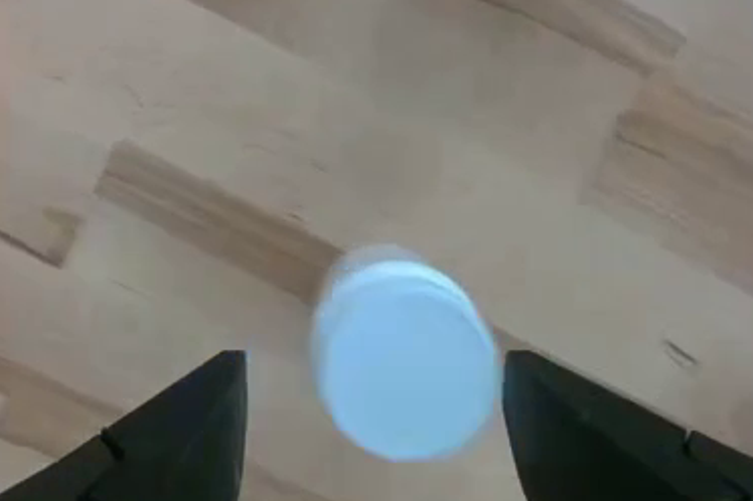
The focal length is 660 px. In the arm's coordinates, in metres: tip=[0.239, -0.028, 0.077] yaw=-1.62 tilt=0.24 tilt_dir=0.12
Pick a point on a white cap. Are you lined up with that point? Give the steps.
White cap: at (405, 349)
Spot straight below the gripper: (387, 362)
Gap right in the image ≈ 0.004 m
Gap up in the image ≈ 0.002 m
Image right, in the arm's axes = (cos(yaw), sin(yaw)) = (cos(-1.62), sin(-1.62)) = (-0.049, -0.999)
Image up, in the arm's axes = (-sin(yaw), cos(yaw)) = (0.999, -0.049)
Move = gap right × image right + gap up × image up = 0.004 × (-0.049, -0.999) + 0.002 × (0.999, -0.049) = (0.002, -0.004) m
New position = tip + move = (0.239, -0.028) + (0.002, -0.004) = (0.241, -0.032) m
Distance to move = √(0.002² + (-0.004)²) = 0.004 m
Lined up (within 0.02 m)? 0.004 < 0.02, so yes
